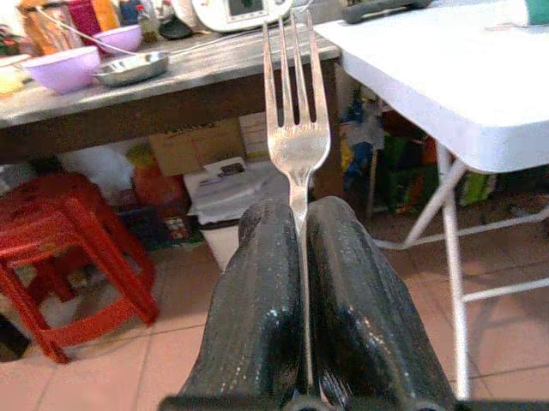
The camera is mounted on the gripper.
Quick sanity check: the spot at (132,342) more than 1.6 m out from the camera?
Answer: no
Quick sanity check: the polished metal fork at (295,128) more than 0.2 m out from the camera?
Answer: no
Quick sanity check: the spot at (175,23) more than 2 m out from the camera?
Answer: no
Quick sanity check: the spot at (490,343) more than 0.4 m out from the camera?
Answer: yes
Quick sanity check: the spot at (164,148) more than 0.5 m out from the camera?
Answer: yes
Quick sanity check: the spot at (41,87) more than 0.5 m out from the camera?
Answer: yes
